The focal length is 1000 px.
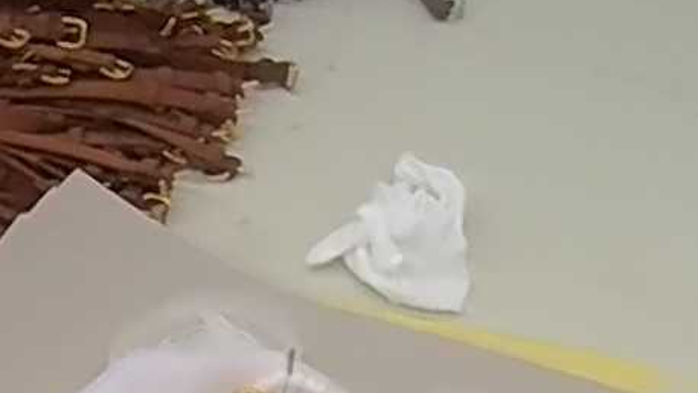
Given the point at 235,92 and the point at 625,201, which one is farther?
the point at 235,92

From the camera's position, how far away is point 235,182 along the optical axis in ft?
2.269

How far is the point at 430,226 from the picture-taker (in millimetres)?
604

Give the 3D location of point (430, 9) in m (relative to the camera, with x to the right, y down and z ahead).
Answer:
(0.070, -0.159, 0.853)

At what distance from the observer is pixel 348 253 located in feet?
2.002

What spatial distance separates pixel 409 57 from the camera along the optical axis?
0.809 meters

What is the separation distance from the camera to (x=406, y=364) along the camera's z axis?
53.3 centimetres

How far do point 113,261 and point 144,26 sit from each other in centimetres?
24.9

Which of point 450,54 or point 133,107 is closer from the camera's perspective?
point 133,107

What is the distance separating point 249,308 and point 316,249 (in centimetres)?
7.0

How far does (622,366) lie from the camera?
529 mm

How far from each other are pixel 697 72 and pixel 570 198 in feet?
0.628

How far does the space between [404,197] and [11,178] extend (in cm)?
26.0

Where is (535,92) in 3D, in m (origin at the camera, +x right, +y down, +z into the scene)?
(0.142, -0.080, 0.761)

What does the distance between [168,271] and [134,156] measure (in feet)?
0.442

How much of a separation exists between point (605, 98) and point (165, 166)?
33.1 cm

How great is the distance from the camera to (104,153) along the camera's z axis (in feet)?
2.224

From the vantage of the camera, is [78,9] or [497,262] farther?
[78,9]

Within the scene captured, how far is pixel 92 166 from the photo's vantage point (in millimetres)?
662

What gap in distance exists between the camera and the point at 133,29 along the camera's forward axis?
2.473 ft

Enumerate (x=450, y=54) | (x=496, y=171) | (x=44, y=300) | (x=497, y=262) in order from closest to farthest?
(x=44, y=300) < (x=497, y=262) < (x=496, y=171) < (x=450, y=54)

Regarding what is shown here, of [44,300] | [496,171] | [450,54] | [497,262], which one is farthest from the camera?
[450,54]

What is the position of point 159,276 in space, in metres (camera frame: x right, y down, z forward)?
(-0.107, 0.045, 0.570)
